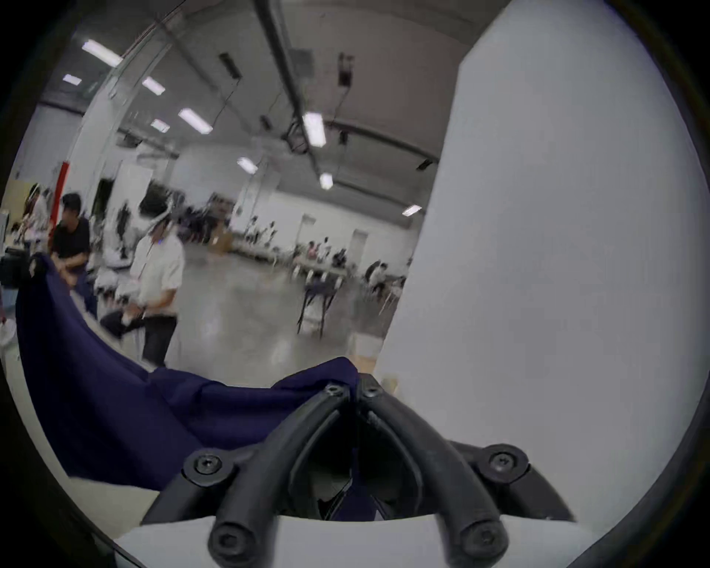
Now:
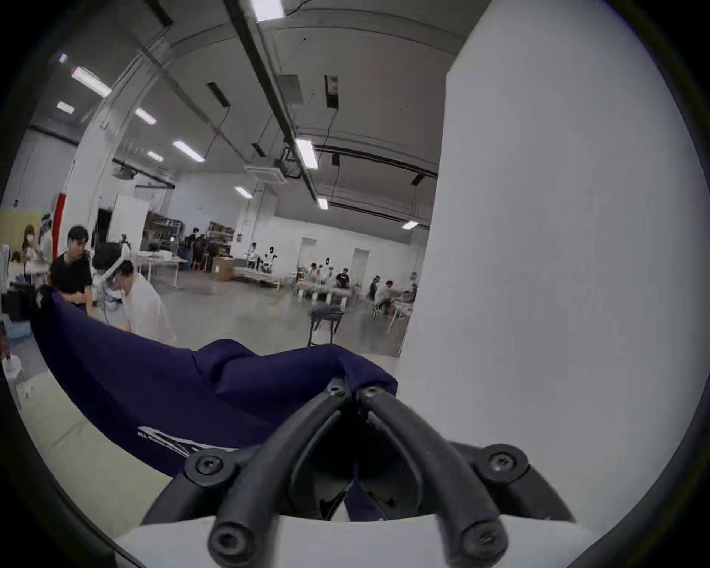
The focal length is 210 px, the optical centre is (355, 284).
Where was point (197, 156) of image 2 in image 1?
[203, 127]
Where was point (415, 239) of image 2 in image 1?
[415, 225]
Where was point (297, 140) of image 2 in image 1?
[307, 115]
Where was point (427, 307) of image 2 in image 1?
[419, 282]
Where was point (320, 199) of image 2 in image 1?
[323, 176]
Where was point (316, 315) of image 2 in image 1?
[310, 292]
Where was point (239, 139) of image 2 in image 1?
[247, 112]
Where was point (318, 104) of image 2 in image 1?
[331, 82]
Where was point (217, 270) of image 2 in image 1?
[215, 242]
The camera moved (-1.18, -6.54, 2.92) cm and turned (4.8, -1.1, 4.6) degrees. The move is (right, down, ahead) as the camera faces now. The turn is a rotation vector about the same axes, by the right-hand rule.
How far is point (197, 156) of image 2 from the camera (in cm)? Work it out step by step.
Match in image 1: (203, 127)
Lens distortion: too large to triangulate
Estimated depth: about 380.8 cm
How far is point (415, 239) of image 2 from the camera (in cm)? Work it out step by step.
Match in image 1: (415, 225)
Lens distortion: small
Corrected for the turn = (415, 225) rotated by (-4.8, 1.1, -4.6) degrees = (414, 239)
Shift in x = 414 - 415 = -1 px, too small to triangulate
Estimated depth: about 803.0 cm
